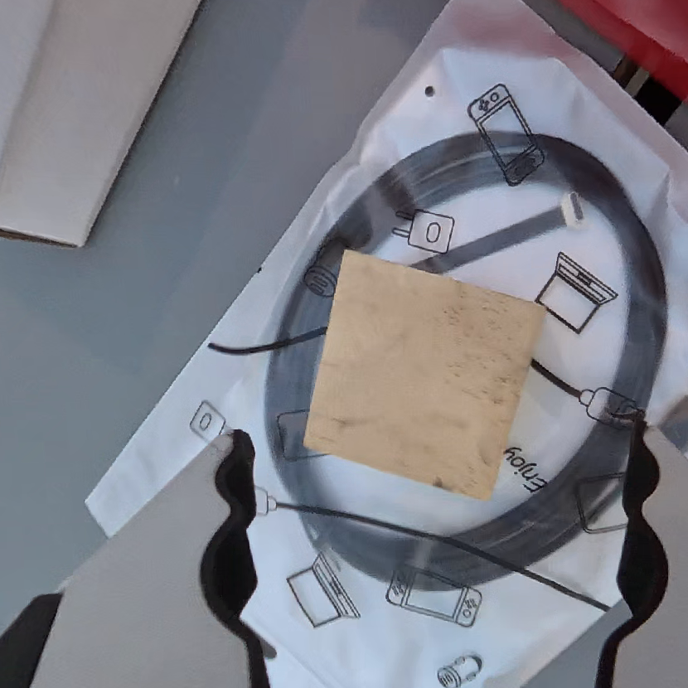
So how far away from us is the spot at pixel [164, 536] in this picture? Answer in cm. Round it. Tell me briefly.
10 cm.
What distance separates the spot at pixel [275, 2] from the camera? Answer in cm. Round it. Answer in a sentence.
The spot at pixel [275, 2] sits about 24 cm away.
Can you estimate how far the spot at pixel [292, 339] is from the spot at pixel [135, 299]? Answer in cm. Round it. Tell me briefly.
About 6 cm apart.
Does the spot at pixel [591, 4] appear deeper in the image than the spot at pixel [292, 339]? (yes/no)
No
